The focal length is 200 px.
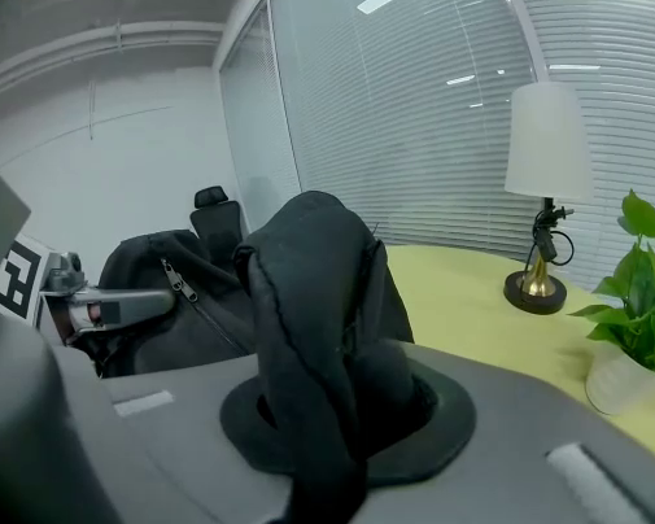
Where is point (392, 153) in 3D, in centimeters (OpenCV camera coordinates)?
(22.2, -37.8, 59.5)

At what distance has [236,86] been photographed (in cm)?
120.0

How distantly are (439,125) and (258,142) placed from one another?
4.046 ft

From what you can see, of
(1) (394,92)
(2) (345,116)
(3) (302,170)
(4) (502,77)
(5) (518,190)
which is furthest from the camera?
(3) (302,170)

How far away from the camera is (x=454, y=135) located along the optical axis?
42.2 centimetres

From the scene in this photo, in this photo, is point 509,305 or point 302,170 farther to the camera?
point 302,170

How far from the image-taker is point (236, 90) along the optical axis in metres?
1.218

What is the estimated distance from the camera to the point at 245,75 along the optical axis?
1054 millimetres

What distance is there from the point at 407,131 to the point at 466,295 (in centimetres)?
52.8

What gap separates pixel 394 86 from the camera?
46.7 centimetres

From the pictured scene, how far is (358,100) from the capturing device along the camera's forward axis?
23.01 inches

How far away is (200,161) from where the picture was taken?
5.473 ft

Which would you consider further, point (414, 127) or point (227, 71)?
point (227, 71)

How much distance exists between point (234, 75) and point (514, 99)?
78.97 inches

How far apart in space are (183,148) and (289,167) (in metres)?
1.427

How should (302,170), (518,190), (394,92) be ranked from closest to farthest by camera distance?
(518,190)
(394,92)
(302,170)

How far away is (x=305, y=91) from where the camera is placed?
740 millimetres

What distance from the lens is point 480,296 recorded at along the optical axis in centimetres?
34.6

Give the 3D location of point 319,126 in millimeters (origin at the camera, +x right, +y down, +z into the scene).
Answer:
(-50, -618, 776)

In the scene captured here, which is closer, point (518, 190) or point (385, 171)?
point (518, 190)

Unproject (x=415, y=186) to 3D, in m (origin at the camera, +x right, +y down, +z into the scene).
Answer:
(0.297, -0.254, 0.587)

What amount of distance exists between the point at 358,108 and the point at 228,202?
1688 millimetres

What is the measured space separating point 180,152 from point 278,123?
1.320 meters
